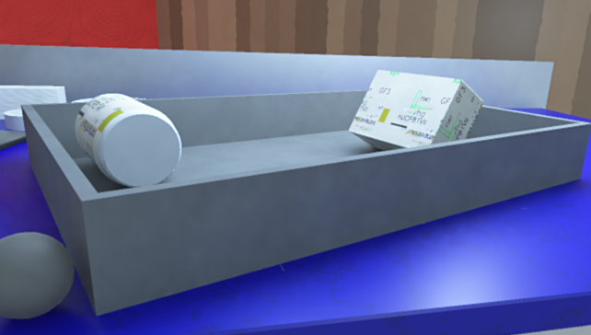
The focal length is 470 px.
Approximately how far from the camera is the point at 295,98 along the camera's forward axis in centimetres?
79.2

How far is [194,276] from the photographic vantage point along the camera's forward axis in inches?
12.66

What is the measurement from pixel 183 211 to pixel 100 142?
220 millimetres

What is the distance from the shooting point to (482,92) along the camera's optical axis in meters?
1.231

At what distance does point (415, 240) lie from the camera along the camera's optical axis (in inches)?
15.90

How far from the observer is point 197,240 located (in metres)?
0.316

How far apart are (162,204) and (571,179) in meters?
0.533

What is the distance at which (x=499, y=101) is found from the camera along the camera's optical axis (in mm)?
1247

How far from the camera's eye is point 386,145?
67.1 cm

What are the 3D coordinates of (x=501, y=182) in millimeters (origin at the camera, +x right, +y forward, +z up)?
(228, 501, -17)

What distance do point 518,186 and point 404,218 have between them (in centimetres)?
18.5

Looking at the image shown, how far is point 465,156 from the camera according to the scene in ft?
1.489

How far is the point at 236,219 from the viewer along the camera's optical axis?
12.93 inches

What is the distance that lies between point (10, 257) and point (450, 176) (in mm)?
362

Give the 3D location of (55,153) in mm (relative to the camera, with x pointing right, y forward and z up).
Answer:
(-185, 373, 11)

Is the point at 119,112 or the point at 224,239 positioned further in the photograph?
the point at 119,112

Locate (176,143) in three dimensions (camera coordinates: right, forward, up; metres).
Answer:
(-0.129, 0.516, 0.026)

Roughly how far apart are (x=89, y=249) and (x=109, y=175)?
240mm

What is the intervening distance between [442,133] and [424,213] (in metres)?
0.180
